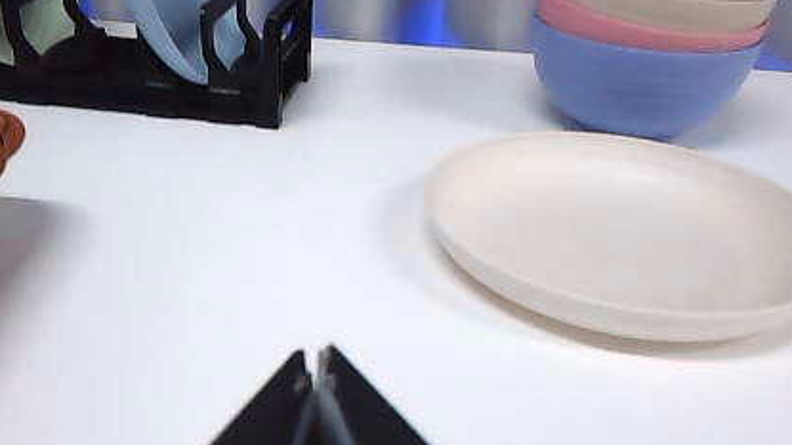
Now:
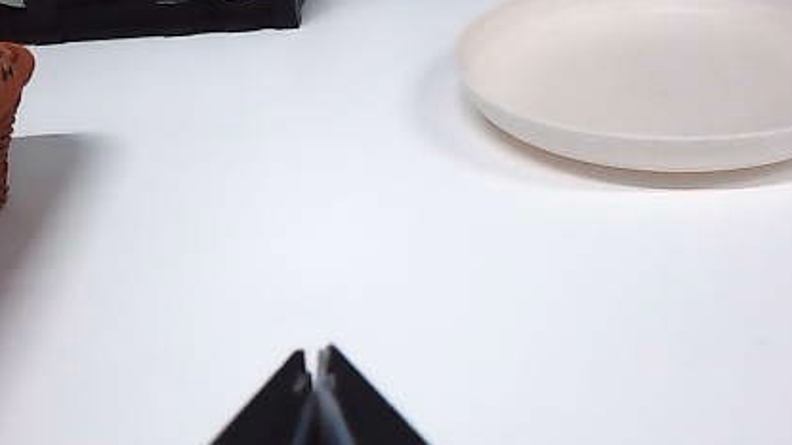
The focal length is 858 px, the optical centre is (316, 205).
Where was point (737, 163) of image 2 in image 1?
[671, 337]
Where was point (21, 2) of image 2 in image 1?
[12, 61]
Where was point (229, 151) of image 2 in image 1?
[197, 244]
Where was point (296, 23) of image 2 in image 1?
[277, 124]
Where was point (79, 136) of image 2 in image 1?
[50, 203]
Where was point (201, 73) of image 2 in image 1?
[178, 159]
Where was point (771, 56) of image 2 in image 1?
[711, 235]
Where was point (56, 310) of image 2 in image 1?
[7, 383]
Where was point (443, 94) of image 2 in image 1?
[408, 220]
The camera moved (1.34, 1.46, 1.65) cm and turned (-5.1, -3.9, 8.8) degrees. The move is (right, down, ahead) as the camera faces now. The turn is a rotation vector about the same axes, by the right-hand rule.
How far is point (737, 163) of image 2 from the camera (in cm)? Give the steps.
Same point in image 1: (671, 337)
Lens distortion: small
With the camera's turn undone = (671, 337) rotated by (5.1, 3.9, -8.8) degrees = (749, 201)
Parallax in y = 201 - 163 = 38 px
Pixels from centre = 201 - 205 = -4 px
Depth = (focal length * move down - pixels from centre * move ahead) / parallax = (858 * 1.46 - (-4) * 1.65) / 38 = (1252.68 - (-6.6)) / 38 = 1259.28 / 38 = 33.1 cm
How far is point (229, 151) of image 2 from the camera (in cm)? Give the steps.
Same point in image 1: (197, 244)
Lens distortion: small
With the camera's turn undone = (197, 244) rotated by (5.1, 3.9, -8.8) degrees = (257, 181)
Parallax in y = 181 - 151 = 30 px
Pixels from centre = 181 - 205 = -24 px
Depth = (focal length * move down - pixels from centre * move ahead) / parallax = (858 * 1.46 - (-24) * 1.65) / 30 = (1252.68 - (-39.6)) / 30 = 1292.28 / 30 = 43.1 cm
